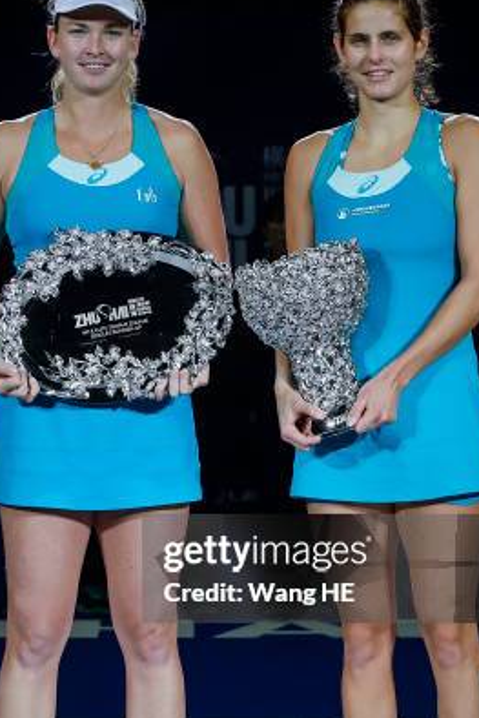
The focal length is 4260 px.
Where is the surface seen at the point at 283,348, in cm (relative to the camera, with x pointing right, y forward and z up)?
(8, 824, 2)

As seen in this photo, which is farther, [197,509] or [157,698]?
[197,509]

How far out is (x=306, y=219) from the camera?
27.5 ft

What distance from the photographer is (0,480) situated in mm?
8240

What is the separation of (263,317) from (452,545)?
569 millimetres

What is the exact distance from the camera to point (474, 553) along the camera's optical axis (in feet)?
26.9

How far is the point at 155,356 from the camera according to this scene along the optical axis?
8.05 meters

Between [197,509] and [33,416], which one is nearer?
[33,416]

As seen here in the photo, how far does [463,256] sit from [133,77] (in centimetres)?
80

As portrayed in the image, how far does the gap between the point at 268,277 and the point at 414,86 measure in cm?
58

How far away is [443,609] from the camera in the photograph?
8.21m

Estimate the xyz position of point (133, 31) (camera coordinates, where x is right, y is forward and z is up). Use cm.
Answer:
(-20, 818, 63)

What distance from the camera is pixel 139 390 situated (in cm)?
806

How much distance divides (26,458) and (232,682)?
552 centimetres

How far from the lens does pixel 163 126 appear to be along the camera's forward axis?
8.31m

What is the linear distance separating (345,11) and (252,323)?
624 mm

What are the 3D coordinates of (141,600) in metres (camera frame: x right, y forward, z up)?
(-0.19, 8.20, -0.46)

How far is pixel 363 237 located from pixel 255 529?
61 centimetres

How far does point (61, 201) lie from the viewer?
816 centimetres

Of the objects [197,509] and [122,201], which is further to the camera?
[197,509]

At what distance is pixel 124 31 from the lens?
814 centimetres
